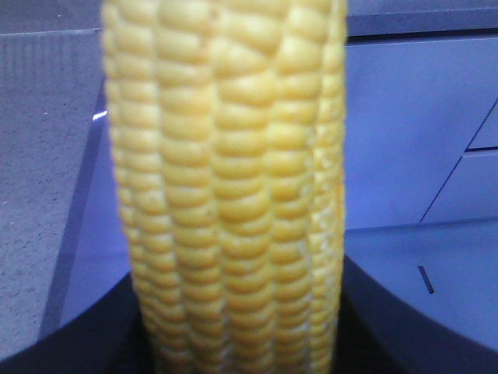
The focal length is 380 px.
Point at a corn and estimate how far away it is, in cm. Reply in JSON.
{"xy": [226, 89], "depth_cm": 6.1}
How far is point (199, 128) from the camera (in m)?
0.06
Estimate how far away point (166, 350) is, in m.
0.08
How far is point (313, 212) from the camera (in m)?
0.07
